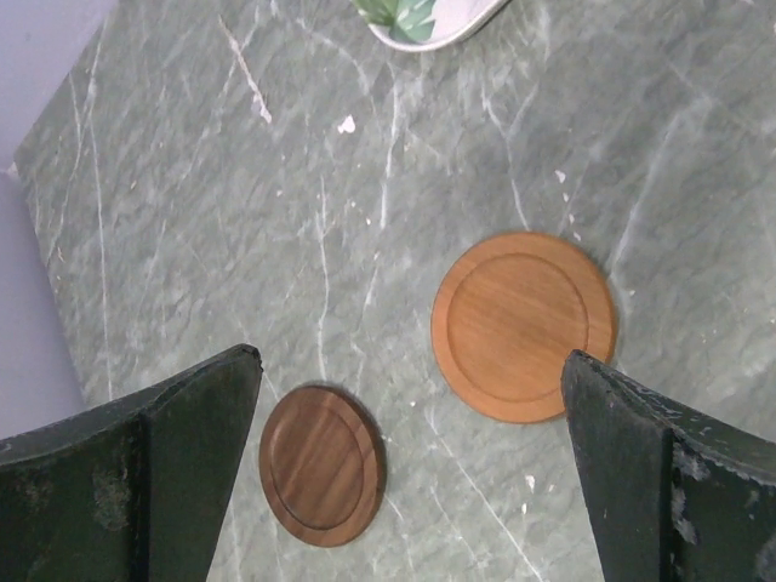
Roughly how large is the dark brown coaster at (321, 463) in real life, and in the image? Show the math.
True span ≈ 9.0 cm
Edges: (322, 384), (322, 547)
Span in pixels = 547 − 384 = 163 px
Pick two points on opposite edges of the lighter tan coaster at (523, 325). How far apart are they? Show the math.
True span ≈ 9.0 cm
Edges: (456, 393), (587, 255)
Span in pixels = √((587 − 456)² + (393 − 255)²) = 190 px
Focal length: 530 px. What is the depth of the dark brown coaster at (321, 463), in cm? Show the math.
Depth = focal length × true span ÷ span in pixels = 530 × 9.0 ÷ 163 = 29.3 cm
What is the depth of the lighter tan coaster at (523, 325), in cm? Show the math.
Depth = focal length × true span ÷ span in pixels = 530 × 9.0 ÷ 190 = 25.1 cm
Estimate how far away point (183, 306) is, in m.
0.374
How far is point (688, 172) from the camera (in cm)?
22.1
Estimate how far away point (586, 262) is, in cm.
23.2
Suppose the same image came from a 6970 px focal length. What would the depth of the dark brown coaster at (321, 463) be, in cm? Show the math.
Depth = focal length × true span ÷ span in pixels = 6970 × 9.0 ÷ 163 = 384.8 cm
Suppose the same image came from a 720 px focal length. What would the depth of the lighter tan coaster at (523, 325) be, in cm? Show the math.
Depth = focal length × true span ÷ span in pixels = 720 × 9.0 ÷ 190 = 34.1 cm
